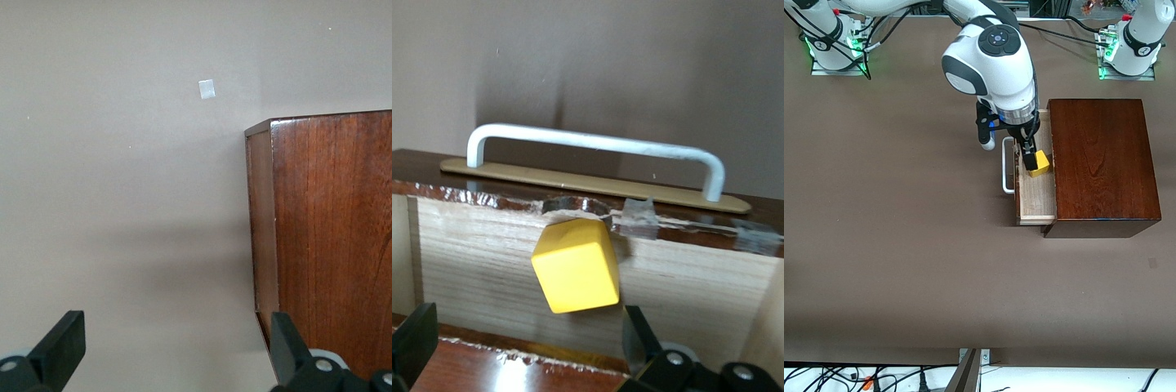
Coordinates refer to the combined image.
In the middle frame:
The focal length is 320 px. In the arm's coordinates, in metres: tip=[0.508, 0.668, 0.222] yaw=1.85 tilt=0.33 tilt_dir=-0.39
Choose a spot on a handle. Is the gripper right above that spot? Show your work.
Handle: at (593, 144)
Going straight down, the gripper lands at: (554, 254)
Error right in the image ≈ 0.022 m
Error up in the image ≈ 0.073 m
Image right, in the arm's axes = (cos(yaw), sin(yaw)) = (cos(1.85), sin(1.85)) = (-0.276, 0.961)
Image up, in the arm's axes = (-sin(yaw), cos(yaw)) = (-0.961, -0.276)
Move = error right × image right + error up × image up = 0.022 × (-0.276, 0.961) + 0.073 × (-0.961, -0.276) = (-0.076, 0.001) m
Target = tip + move = (0.508, 0.668) + (-0.076, 0.001) = (0.432, 0.669) m
Length of the move = √((-0.076)² + 0.001²) = 0.076 m
Lined up (within 0.02 m)? 0.076 ≥ 0.02, so no
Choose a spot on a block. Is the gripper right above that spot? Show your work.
Block: at (576, 266)
Going straight down, the gripper lands at: (554, 254)
Error right in the image ≈ 0.016 m
Error up in the image ≈ -0.008 m
Image right, in the arm's axes = (cos(yaw), sin(yaw)) = (cos(1.85), sin(1.85)) = (-0.276, 0.961)
Image up, in the arm's axes = (-sin(yaw), cos(yaw)) = (-0.961, -0.276)
Move = error right × image right + error up × image up = 0.016 × (-0.276, 0.961) + (-0.008) × (-0.961, -0.276) = (0.003, 0.018) m
Target = tip + move = (0.508, 0.668) + (0.003, 0.018) = (0.511, 0.686) m
Length of the move = √(0.003² + 0.018²) = 0.018 m
Lined up (within 0.02 m)? 0.018 < 0.02, so yes
